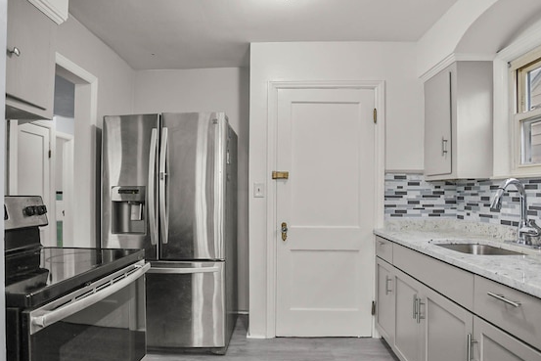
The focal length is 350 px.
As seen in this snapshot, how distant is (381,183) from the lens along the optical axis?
2.78 m

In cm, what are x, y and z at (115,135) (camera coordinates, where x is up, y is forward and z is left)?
(32, 263, 112)

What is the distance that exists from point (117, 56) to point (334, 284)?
8.69 ft

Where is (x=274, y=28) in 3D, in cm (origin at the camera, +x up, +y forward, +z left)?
(111, 264, -3)

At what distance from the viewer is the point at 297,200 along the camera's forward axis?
9.21 ft

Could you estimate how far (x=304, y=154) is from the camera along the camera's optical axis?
281 cm

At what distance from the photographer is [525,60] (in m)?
2.11

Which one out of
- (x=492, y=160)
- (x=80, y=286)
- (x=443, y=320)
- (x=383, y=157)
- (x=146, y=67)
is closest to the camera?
(x=80, y=286)

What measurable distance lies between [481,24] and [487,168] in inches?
35.2

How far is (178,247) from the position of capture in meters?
2.54

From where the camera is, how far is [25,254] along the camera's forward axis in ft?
4.78

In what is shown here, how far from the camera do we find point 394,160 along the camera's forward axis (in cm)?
278

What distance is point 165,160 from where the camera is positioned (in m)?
2.56

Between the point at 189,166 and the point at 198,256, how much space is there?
64cm

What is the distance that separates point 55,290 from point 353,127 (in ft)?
7.60

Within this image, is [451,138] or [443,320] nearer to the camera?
[443,320]

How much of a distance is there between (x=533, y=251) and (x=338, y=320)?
59.3 inches

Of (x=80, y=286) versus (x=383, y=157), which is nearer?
(x=80, y=286)

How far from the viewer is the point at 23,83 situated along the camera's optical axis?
1.49m

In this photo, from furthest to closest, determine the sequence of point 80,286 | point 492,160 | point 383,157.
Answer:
1. point 383,157
2. point 492,160
3. point 80,286

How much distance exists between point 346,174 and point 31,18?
2.13 m

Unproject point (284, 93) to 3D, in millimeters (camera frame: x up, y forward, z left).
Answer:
(691, 2843, -111)

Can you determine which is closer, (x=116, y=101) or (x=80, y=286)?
(x=80, y=286)
